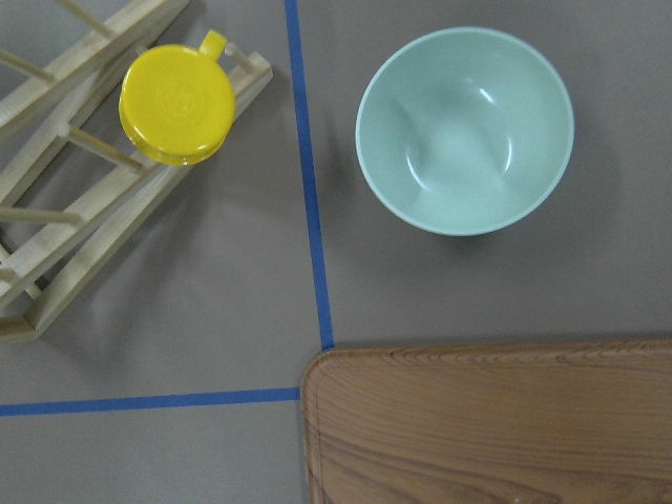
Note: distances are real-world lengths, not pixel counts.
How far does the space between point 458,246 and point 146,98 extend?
0.231m

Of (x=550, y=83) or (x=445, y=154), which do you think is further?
(x=445, y=154)

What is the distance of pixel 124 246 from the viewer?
40.7cm

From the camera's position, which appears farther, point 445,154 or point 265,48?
point 265,48

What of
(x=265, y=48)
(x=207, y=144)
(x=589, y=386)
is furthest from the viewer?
(x=265, y=48)

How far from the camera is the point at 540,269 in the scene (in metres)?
0.351

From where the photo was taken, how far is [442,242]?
363 mm

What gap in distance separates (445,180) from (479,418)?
17.2cm

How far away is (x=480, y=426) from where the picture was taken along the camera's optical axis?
1.130 feet

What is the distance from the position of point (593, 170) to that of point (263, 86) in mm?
255

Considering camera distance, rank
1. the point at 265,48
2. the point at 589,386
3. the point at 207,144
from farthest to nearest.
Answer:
the point at 265,48, the point at 589,386, the point at 207,144

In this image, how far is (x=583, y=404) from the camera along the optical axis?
0.332m

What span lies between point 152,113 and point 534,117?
0.798 ft

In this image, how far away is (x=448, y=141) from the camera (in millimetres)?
361

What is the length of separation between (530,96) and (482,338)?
171mm

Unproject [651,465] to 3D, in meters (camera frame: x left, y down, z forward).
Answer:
(-0.209, 0.140, 0.322)

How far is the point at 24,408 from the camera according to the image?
0.418 m

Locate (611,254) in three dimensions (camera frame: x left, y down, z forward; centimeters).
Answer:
(-19.3, 0.0, 34.3)

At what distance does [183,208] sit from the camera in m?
0.399

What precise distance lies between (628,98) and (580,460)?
254 mm

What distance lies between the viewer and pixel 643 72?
1.123ft

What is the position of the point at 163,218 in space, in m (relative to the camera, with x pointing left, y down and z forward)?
(0.142, -0.030, 0.402)

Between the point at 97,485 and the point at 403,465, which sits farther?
the point at 97,485
